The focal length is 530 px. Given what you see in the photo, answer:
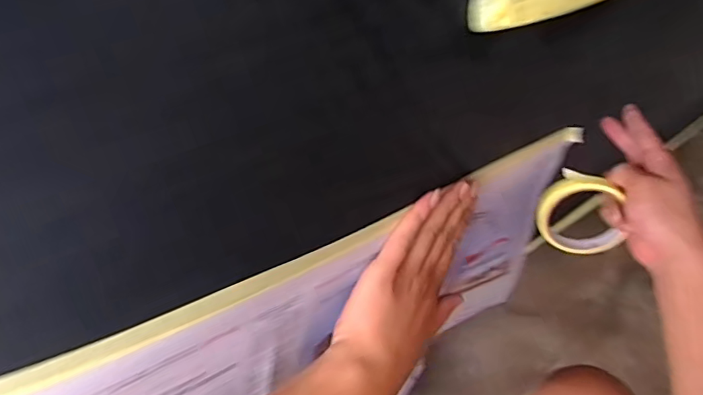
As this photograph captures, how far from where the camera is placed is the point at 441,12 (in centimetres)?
33.4

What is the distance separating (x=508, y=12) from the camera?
340 mm

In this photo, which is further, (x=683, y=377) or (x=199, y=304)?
(x=683, y=377)

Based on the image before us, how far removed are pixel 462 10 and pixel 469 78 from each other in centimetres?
5.3

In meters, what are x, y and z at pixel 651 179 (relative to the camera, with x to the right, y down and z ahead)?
(0.275, -0.016, 0.482)

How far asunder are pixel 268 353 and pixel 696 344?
1.167 feet

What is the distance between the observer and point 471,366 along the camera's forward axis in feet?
3.452

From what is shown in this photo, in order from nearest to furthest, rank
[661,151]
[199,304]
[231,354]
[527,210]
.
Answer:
[199,304]
[231,354]
[661,151]
[527,210]

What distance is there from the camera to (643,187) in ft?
1.588

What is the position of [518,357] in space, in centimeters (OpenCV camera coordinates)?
(33.8, 32.2, 106.3)

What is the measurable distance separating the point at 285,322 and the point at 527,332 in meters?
0.847

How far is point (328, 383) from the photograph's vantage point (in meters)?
0.353

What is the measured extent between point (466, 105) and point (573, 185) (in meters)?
0.193

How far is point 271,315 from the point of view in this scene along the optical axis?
35.5 cm

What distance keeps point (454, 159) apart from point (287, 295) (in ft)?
0.556

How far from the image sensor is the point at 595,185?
520 millimetres

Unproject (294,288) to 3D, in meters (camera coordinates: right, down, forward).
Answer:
(-0.039, 0.063, 0.361)

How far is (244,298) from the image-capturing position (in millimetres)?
337

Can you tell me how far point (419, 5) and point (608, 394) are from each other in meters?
0.443

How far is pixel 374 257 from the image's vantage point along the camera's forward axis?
1.299 ft

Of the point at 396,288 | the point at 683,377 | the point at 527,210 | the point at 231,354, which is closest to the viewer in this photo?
the point at 231,354

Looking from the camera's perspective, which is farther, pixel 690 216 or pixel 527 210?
pixel 527 210

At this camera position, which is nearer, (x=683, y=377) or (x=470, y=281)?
(x=683, y=377)
